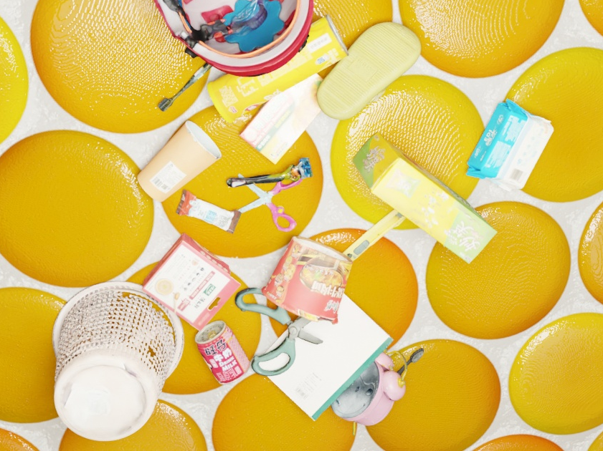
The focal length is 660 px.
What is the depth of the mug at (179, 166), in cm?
104.4
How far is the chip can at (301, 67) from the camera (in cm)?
99.9
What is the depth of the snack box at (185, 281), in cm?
111.9
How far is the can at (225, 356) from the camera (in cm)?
115.0
